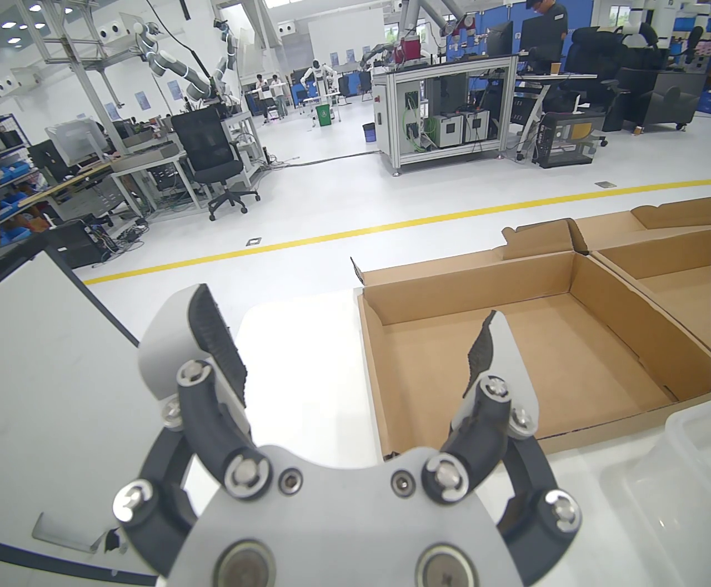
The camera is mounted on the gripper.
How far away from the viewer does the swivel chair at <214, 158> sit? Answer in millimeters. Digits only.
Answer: 2758
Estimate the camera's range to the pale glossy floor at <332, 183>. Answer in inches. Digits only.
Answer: 119.2
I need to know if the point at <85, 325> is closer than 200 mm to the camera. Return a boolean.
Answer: False
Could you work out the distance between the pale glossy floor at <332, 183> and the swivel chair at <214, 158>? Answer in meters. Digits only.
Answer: 1.282
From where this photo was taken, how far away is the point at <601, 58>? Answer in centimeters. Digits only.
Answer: 237.0
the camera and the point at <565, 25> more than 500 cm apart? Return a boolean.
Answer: False
